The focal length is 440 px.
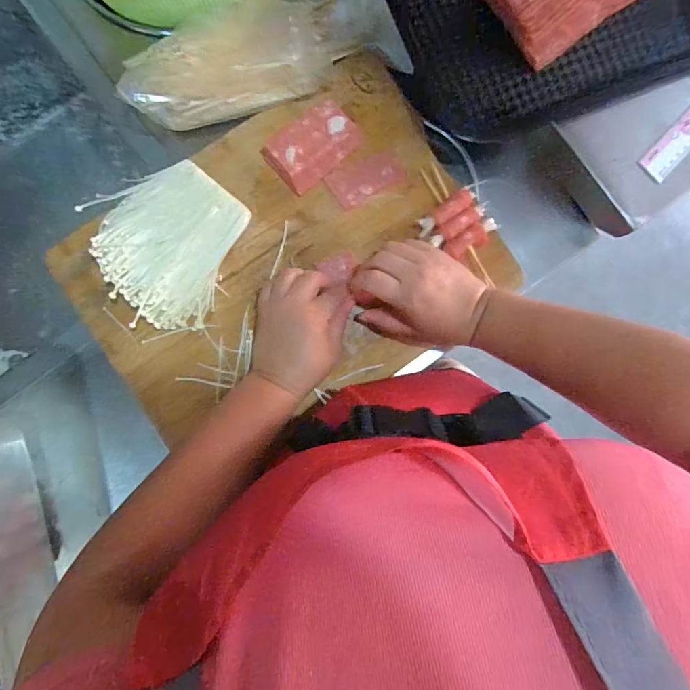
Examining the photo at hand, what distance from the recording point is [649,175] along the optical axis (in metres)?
0.435

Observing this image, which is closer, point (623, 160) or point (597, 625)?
point (597, 625)

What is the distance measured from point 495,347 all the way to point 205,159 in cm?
34.1

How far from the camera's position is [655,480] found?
170 millimetres

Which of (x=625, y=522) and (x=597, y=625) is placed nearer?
(x=597, y=625)

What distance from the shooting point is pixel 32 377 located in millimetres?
458

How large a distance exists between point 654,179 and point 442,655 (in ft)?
1.556

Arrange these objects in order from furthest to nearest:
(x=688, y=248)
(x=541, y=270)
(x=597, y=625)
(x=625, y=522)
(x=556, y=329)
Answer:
(x=688, y=248)
(x=541, y=270)
(x=556, y=329)
(x=625, y=522)
(x=597, y=625)

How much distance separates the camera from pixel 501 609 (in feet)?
0.495

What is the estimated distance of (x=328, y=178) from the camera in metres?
0.438

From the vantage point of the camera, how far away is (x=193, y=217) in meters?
0.398

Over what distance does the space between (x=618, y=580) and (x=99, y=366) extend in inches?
18.48

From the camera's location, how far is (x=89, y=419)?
455mm

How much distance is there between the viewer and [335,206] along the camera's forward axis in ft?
1.456

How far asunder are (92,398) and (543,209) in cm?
53.1

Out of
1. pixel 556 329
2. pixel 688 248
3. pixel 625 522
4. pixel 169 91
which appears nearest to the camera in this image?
pixel 625 522

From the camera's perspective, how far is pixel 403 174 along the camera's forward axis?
458 mm

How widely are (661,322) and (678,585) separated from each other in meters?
1.644

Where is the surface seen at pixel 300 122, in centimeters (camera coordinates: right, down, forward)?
(-4.4, -21.8, 42.6)

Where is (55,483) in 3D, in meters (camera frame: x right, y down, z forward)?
(-0.297, 0.141, 0.447)

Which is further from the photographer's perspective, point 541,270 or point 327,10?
point 541,270

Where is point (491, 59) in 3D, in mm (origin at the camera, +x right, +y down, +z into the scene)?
(153, -300, 460)

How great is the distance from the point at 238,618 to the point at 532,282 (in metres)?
0.490
